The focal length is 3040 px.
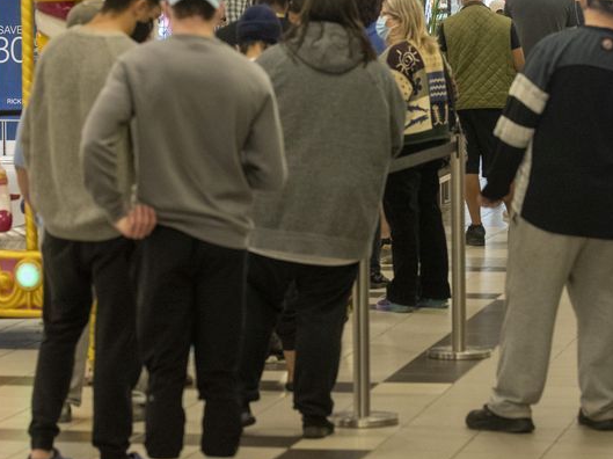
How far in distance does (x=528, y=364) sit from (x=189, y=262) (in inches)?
95.1

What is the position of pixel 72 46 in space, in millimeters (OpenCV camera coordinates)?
(-669, -522, 8685)

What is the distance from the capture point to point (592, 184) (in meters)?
9.59

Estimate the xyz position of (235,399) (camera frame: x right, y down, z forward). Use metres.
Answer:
(-0.18, 0.44, 7.85)

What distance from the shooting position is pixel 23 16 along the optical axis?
1243 centimetres

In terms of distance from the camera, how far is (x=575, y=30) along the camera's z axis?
975 cm

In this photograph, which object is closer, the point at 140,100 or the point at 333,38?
the point at 140,100

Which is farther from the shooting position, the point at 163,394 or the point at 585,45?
the point at 585,45

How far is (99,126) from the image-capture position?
761cm

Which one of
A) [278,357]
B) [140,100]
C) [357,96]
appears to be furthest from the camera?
[278,357]

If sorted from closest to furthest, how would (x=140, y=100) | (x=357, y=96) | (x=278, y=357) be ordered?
(x=140, y=100) < (x=357, y=96) < (x=278, y=357)

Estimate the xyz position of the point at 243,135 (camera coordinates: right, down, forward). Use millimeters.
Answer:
(-158, -239, 7677)

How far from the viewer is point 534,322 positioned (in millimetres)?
9773

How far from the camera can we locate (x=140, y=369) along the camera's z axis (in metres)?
8.95

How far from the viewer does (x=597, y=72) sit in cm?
956

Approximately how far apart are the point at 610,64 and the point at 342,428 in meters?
1.51

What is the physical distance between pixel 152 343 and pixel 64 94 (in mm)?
1206

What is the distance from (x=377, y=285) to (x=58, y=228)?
6465mm

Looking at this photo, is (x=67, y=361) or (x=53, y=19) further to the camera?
(x=53, y=19)

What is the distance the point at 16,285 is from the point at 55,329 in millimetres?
3742

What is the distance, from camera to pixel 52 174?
8.63 meters

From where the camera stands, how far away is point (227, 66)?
7.61 meters

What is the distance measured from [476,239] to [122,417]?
29.6 ft
